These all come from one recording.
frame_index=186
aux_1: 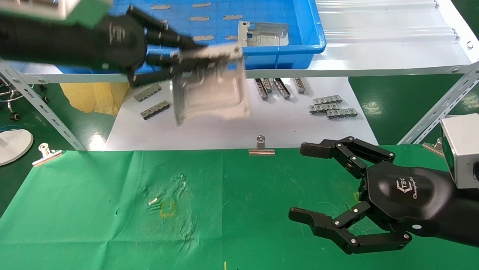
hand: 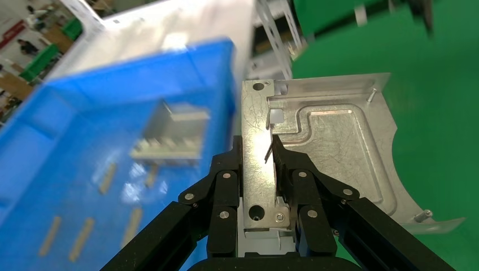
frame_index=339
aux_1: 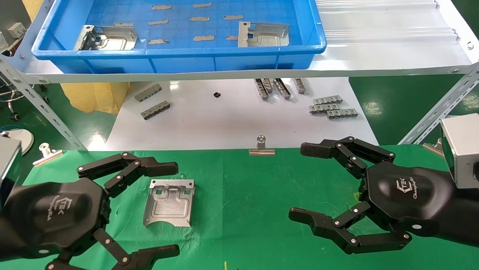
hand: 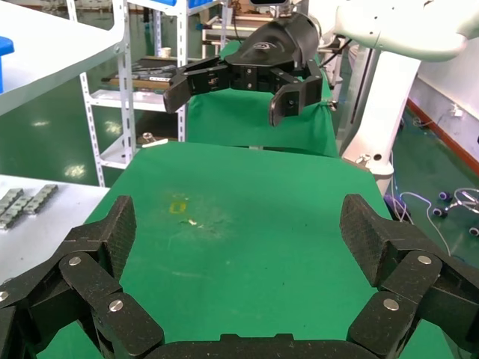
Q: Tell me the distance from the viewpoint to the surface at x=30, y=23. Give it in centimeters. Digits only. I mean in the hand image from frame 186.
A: 267.0
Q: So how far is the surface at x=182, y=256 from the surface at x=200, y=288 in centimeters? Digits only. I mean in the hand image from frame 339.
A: 7.1
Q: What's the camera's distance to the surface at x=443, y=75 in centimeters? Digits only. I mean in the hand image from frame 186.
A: 48.0
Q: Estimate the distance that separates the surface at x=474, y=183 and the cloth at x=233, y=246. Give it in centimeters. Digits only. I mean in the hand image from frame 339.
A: 260.6
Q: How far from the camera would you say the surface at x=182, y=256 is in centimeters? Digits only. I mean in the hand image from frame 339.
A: 53.3
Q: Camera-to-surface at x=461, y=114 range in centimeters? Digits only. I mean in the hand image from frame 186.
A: 42.7
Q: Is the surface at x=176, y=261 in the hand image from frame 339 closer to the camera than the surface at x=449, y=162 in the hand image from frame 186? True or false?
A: false
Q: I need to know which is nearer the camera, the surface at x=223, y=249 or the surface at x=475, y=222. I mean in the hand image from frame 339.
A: surface at x=223, y=249
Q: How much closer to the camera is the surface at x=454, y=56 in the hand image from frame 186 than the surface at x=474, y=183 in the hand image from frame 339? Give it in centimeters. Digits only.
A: 201.8
